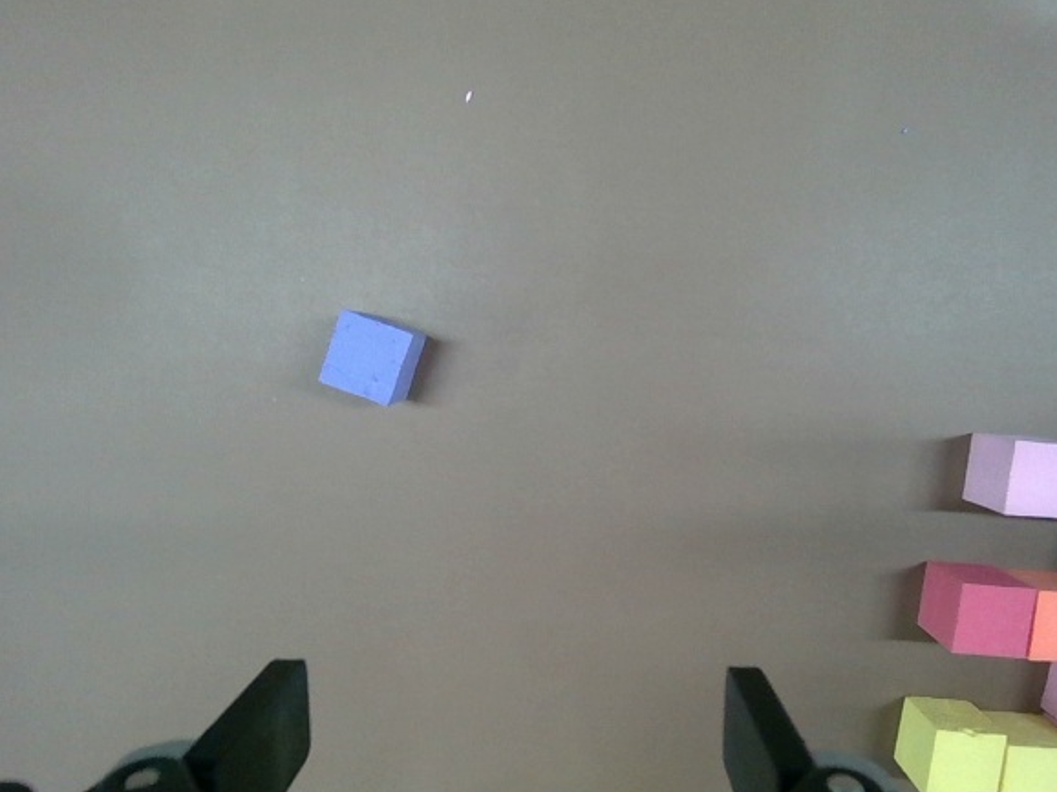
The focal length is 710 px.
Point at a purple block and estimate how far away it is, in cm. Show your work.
Position in the image: (373, 357)
Endpoints: (360, 398), (386, 320)
Size in pixels = √((386 − 360)² + (398 − 320)²) = 82 px
Real size ≈ 6.5 cm
Depth = focal length × real size / size in pixels = 710 × 6.5 / 82 = 56.3 cm
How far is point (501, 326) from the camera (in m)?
0.61
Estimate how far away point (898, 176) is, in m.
0.59
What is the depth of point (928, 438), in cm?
61.1
